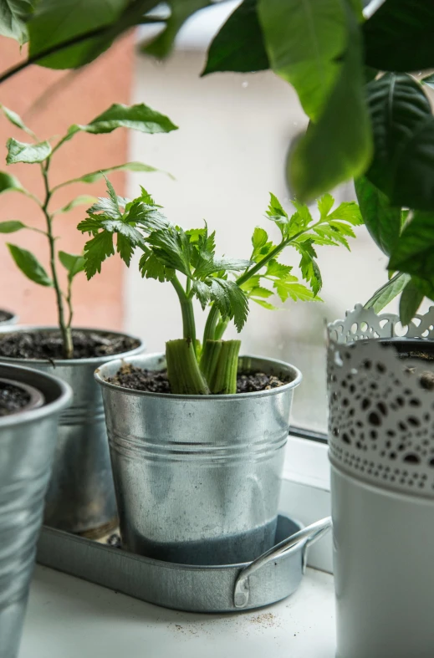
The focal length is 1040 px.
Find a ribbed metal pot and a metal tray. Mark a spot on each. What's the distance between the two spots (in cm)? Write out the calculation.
Ribbed metal pot: at (197, 466), depth ≈ 64.1 cm
Metal tray: at (187, 578), depth ≈ 65.4 cm
Gap across the image ≈ 7.2 cm
Depth gap = 65.4 − 64.1 = 1.3 cm
Straight-line distance = √(gap across the image² + depth gap²) = √(7.2² + 1.3²) = 7.3 cm
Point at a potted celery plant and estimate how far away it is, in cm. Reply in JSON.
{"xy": [206, 386], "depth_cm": 66.1}
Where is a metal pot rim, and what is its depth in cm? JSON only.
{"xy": [199, 397], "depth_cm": 62.9}
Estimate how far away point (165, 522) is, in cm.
65.9
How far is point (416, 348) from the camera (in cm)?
60.2
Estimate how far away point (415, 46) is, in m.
0.498
